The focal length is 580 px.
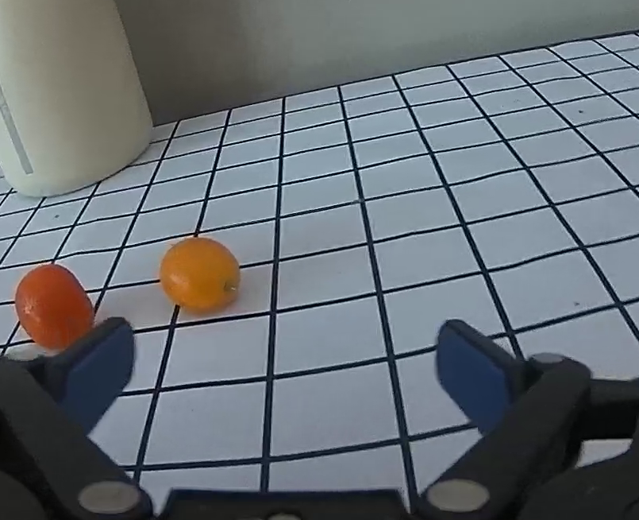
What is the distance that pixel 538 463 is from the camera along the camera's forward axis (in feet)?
0.225

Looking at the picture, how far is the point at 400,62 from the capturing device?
1.666ft

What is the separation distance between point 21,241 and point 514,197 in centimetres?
31.5

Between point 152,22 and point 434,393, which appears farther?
point 152,22

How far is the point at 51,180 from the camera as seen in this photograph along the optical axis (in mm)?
408

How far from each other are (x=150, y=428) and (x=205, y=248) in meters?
0.085

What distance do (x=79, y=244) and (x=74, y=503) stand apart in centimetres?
32.4

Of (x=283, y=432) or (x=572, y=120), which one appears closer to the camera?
(x=283, y=432)

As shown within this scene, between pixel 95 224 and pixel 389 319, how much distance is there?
22.0 centimetres

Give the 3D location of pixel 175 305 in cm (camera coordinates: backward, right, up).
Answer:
(-28.1, -6.9, -2.3)

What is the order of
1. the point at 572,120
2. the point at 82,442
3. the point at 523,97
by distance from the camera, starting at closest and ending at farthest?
the point at 82,442
the point at 572,120
the point at 523,97

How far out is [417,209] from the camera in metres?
0.308

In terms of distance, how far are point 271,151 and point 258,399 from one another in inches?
8.83

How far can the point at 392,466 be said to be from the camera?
18.6cm

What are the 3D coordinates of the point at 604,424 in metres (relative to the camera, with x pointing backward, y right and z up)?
(-0.084, 0.045, -0.027)

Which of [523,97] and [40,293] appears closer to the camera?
[40,293]

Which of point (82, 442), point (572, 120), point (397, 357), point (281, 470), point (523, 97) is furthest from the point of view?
point (523, 97)

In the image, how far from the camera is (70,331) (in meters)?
0.255

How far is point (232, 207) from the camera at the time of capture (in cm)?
35.2

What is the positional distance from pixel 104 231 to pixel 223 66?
22.0 cm

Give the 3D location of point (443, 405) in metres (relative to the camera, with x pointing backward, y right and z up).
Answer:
(-0.202, 0.043, -0.052)

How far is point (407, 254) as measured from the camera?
279 millimetres

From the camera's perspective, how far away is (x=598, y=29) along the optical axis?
48.9 centimetres
